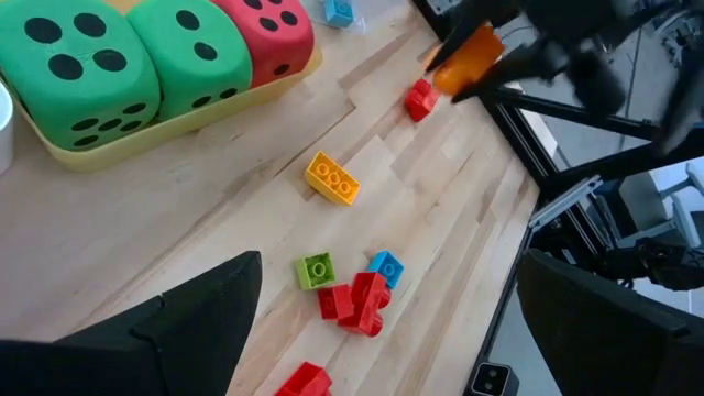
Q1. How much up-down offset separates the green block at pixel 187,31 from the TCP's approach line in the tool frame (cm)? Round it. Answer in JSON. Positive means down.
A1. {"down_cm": -9}

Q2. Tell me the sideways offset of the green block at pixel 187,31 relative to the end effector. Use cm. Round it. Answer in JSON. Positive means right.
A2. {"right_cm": -14}

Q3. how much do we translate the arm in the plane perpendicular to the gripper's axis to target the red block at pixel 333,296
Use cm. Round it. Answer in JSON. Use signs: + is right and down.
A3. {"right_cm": -3, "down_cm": 15}

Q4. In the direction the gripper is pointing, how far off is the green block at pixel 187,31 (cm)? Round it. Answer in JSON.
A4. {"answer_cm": 20}

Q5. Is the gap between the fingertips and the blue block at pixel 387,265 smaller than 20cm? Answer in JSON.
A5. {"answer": false}

